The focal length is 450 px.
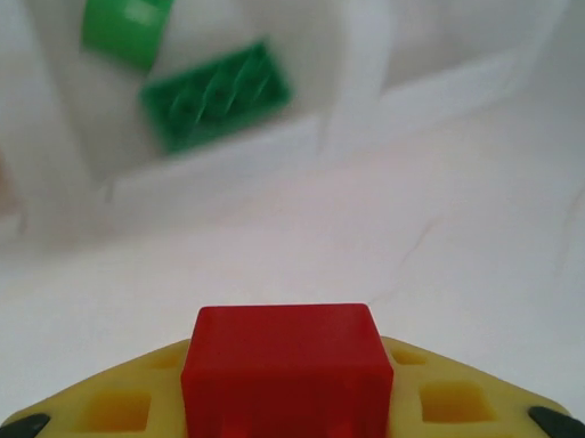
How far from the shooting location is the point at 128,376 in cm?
7.5

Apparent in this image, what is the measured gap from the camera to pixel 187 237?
21.5 centimetres

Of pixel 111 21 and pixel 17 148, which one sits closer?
pixel 17 148

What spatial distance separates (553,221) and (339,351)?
279 mm

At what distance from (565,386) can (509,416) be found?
28.1cm

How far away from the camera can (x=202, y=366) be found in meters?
0.067

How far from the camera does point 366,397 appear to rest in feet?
0.222

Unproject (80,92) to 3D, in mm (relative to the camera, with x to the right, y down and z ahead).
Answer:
(-95, -57, 195)

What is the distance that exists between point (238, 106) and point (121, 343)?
12.0 cm

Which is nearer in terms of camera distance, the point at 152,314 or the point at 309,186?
the point at 152,314

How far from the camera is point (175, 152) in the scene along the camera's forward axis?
0.617ft

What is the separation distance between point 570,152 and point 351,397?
308mm

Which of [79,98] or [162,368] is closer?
[162,368]

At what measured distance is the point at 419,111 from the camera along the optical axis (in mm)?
220

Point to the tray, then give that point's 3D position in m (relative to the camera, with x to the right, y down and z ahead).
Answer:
(362, 54), at (0.026, -0.062, 0.167)

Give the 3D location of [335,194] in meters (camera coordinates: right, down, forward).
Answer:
(0.023, -0.013, 0.243)

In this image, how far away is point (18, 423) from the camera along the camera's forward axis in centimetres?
6.1

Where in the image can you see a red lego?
(287, 370)

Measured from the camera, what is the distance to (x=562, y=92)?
0.306 metres
